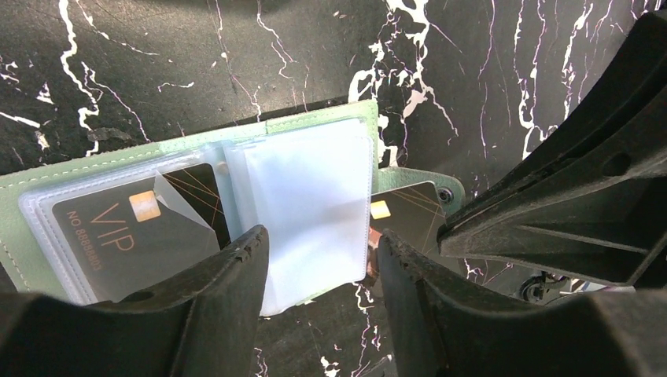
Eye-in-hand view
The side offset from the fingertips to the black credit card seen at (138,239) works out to 3.0 inches left.
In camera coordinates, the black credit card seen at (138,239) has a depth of 5.6 inches.
